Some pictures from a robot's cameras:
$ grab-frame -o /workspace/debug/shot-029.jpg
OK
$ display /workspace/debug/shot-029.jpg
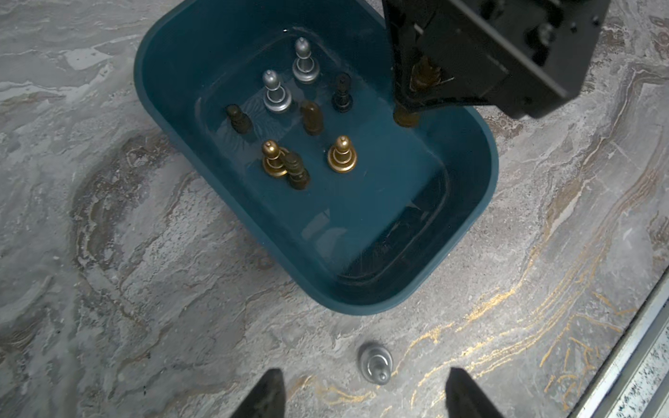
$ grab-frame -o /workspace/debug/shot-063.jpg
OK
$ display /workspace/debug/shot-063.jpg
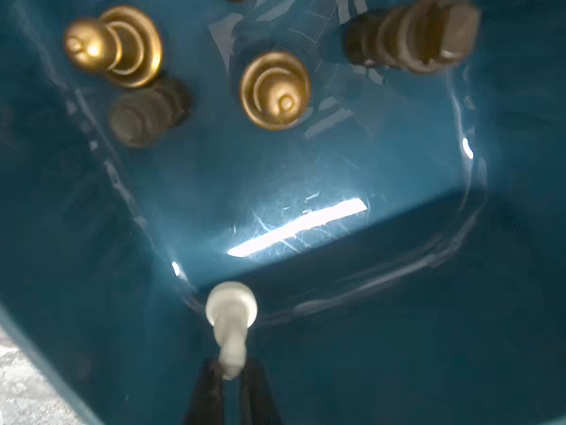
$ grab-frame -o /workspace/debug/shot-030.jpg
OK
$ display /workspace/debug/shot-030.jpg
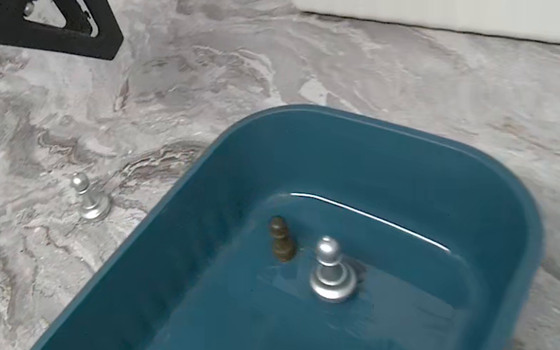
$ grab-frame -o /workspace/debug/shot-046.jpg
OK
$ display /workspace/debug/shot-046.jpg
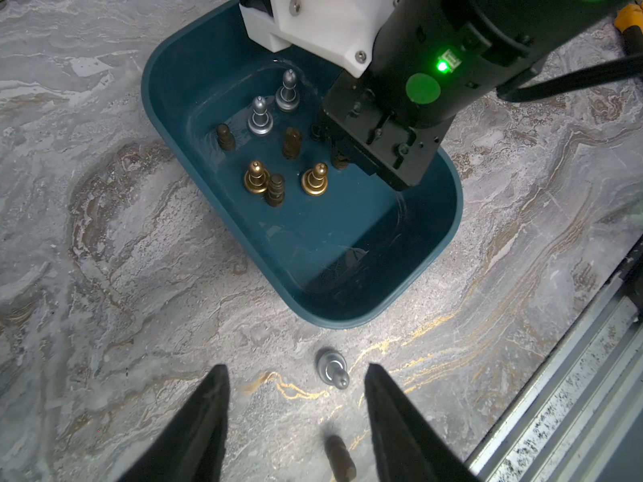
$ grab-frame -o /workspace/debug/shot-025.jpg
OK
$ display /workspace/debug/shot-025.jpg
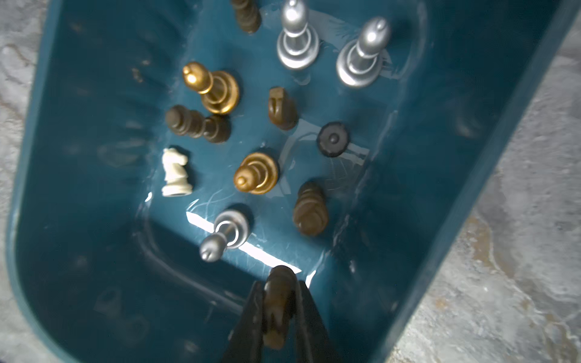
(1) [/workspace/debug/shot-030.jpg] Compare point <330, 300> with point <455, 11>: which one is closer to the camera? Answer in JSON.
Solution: {"estimate": "point <330, 300>"}
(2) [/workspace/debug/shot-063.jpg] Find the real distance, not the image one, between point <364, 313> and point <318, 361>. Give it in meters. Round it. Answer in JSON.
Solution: {"estimate_m": 0.03}
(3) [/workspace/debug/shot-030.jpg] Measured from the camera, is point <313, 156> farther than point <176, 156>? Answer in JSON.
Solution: {"estimate": false}
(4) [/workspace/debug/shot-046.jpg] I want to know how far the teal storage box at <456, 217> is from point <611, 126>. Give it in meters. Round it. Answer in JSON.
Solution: {"estimate_m": 0.29}
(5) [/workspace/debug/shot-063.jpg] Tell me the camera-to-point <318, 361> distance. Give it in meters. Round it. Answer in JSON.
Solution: {"estimate_m": 0.13}
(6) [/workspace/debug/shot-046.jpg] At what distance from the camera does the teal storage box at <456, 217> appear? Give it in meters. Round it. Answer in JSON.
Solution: {"estimate_m": 0.21}
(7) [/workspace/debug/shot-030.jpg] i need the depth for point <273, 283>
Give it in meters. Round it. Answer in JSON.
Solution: {"estimate_m": 0.30}
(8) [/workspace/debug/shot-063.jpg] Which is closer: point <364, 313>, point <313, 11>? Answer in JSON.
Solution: {"estimate": "point <313, 11>"}
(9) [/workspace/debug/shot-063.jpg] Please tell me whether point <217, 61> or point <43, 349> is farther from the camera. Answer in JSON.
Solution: {"estimate": "point <217, 61>"}
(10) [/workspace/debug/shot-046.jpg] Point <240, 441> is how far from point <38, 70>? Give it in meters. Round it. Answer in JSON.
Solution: {"estimate_m": 0.36}
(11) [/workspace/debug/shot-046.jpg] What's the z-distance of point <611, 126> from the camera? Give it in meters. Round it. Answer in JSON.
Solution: {"estimate_m": 0.34}
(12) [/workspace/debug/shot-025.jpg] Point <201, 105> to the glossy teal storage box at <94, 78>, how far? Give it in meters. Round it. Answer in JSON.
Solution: {"estimate_m": 0.05}
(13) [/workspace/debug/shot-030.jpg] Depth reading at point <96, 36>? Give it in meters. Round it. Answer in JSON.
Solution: {"estimate_m": 0.24}
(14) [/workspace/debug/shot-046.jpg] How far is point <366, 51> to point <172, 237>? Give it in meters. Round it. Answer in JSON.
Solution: {"estimate_m": 0.20}
